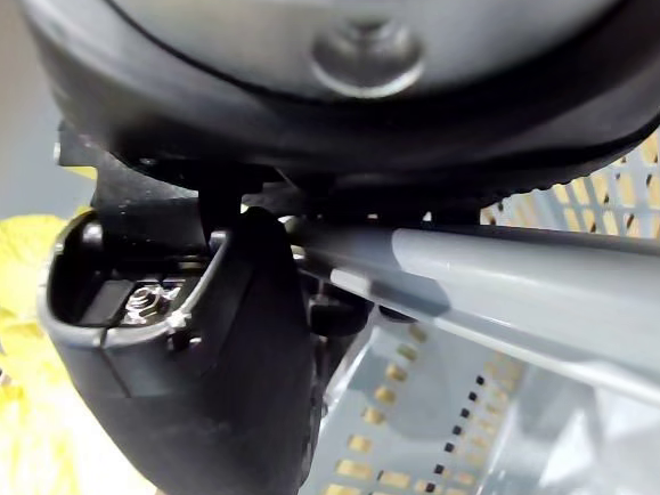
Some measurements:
Input: closest to cam between pixel <507, 249> and pixel <296, 431>?
Output: pixel <507, 249>
Input: If I'm looking through this camera, how far away is pixel <247, 364> (meters)?
Output: ~0.065 m
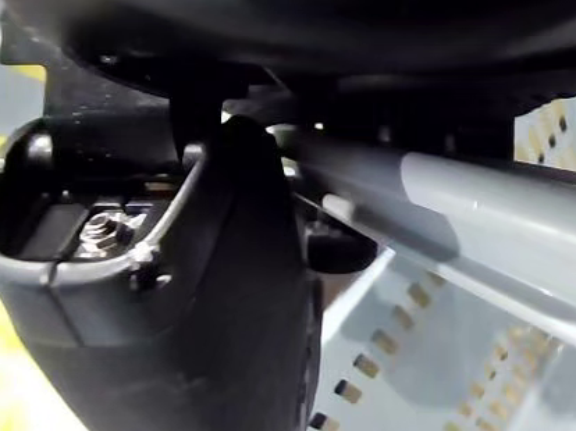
Input: closest to cam between pixel <533, 177> and pixel <557, 387>?
Output: pixel <533, 177>
Input: If I'm looking through this camera, how far away is pixel <146, 349> (meters)?
Output: ~0.061 m
